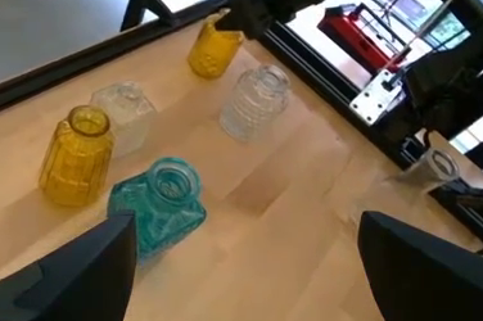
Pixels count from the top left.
Input: How much do the fingers need to go left or right to get in line with the squarish teal-blue vase? Report lengths in meters.
Output: Left 0.053 m
Input: How far past the fingertips, in the pointing direction, is the squarish teal-blue vase? Report lengths in meters.
Output: 0.218 m
